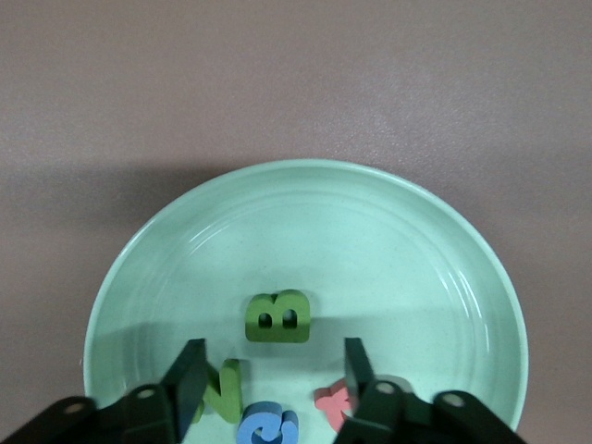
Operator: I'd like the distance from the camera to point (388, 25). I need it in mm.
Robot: 157 millimeters.
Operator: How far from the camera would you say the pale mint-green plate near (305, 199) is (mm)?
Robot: Somewhere near 161 millimeters.
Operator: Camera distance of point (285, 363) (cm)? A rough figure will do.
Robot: Approximately 18 centimeters.
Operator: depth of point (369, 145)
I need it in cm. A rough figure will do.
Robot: About 17 centimeters.
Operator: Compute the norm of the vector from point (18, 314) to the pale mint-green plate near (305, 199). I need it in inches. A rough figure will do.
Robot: The distance is about 6 inches.
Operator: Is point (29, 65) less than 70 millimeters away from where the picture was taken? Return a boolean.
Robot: false
